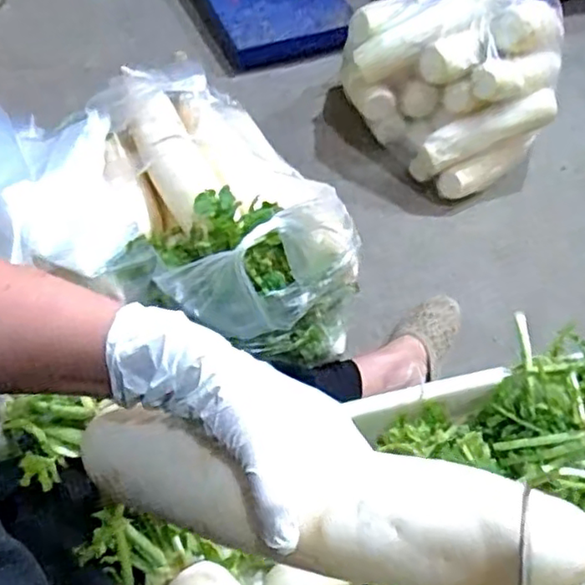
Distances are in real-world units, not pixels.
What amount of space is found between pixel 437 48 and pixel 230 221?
2.123 feet

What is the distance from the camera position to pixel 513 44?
1088mm

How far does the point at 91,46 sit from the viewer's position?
159.7 cm

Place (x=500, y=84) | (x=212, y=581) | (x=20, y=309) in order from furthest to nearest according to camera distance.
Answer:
(x=500, y=84) > (x=212, y=581) > (x=20, y=309)

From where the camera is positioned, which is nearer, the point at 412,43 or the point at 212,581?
the point at 212,581

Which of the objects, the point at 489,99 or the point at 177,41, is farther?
the point at 177,41

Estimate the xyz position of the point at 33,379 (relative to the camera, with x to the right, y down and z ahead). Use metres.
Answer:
(-0.155, 0.052, 0.384)

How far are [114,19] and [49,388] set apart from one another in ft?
4.84

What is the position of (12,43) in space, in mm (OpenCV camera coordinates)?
(-669, -592, 1555)

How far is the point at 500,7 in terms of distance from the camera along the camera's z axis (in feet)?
3.58

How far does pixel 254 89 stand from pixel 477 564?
128.4cm

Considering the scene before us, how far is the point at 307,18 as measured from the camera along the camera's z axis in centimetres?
145.2

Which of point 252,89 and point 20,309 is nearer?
point 20,309

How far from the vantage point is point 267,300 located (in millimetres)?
718

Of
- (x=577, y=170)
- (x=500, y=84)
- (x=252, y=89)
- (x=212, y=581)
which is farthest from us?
(x=252, y=89)

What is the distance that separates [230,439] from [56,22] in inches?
61.43

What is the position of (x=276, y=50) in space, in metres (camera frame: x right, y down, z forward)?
(-0.036, -0.533, 1.447)

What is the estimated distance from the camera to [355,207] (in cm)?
118.0

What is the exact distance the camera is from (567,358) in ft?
2.27

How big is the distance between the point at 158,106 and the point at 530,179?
0.78 meters

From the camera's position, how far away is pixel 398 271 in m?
1.13

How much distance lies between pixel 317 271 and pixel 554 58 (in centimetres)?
73.3

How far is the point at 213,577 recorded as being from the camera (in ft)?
1.59
